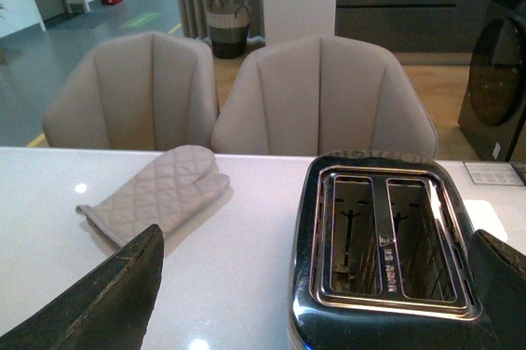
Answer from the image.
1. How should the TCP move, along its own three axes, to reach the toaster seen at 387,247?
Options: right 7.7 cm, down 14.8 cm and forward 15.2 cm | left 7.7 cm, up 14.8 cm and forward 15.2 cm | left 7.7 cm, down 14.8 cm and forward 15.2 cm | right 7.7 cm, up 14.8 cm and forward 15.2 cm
right 7.7 cm, down 14.8 cm and forward 15.2 cm
